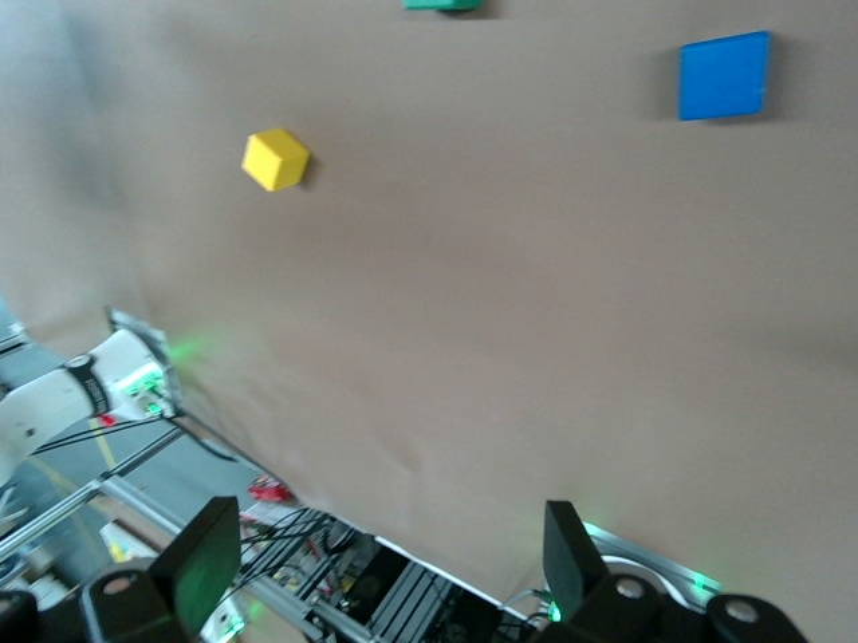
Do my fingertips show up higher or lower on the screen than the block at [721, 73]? lower
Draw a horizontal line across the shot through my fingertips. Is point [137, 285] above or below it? above
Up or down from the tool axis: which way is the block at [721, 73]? up
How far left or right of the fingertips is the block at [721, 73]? right: 0.211m
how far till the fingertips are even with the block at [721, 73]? 0.213m
